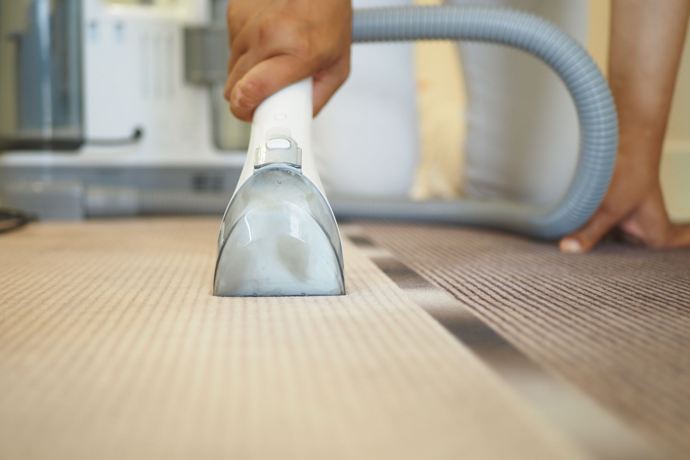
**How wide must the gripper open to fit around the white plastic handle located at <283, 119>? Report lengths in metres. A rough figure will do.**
0.05 m

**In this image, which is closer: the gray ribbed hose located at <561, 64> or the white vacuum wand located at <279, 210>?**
the white vacuum wand

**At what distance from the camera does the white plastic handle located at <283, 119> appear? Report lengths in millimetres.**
725 mm

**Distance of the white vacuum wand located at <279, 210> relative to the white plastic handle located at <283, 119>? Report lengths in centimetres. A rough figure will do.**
10 cm

